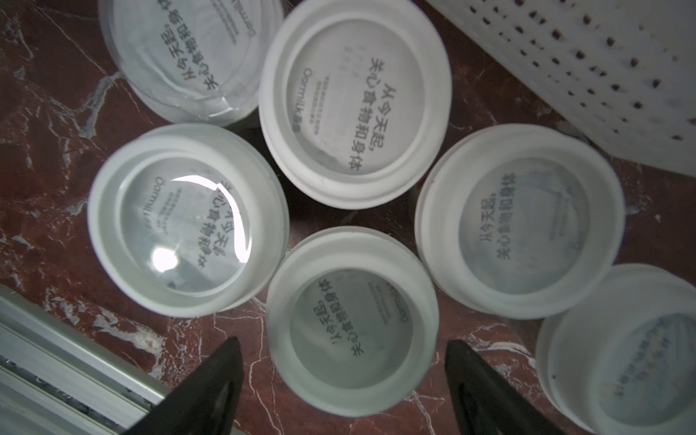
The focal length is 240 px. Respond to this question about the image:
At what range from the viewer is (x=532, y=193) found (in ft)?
0.31

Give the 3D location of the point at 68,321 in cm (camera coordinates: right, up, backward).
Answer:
(-20.2, -7.5, -18.1)

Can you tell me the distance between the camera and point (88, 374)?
185 millimetres

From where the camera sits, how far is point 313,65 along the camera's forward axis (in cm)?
8.8

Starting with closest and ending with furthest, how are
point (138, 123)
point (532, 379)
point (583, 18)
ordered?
point (583, 18) → point (138, 123) → point (532, 379)

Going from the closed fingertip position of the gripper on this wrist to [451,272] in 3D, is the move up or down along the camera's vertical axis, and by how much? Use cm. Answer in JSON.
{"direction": "up", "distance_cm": 3.0}

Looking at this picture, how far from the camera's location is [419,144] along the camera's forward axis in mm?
86

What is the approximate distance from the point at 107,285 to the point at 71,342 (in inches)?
2.06

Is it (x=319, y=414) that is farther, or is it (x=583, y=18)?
(x=319, y=414)

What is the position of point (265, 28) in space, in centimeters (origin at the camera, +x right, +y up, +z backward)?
(-3.1, 7.0, -9.9)

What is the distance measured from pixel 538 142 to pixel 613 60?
38mm

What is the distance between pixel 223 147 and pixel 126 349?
192mm

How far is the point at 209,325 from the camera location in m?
0.18

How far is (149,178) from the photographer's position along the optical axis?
0.09 metres

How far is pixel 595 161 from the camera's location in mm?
84

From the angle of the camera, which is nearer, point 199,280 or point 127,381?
point 199,280

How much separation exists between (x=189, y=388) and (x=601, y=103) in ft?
0.64

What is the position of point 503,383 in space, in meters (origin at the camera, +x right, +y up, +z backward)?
(0.046, -0.045, -0.069)

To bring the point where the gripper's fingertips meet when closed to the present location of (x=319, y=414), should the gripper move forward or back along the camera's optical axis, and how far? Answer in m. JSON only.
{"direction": "forward", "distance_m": 0.095}

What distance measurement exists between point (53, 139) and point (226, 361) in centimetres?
19.5

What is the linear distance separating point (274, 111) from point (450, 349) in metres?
0.10

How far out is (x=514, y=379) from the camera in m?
0.18

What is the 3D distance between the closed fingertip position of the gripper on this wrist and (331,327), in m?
0.01

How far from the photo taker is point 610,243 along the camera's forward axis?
0.09m

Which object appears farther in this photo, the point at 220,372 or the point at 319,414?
the point at 319,414

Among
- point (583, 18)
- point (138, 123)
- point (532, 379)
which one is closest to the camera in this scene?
point (583, 18)

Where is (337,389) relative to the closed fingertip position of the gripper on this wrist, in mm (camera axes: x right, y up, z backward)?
(-2, -17, -5)
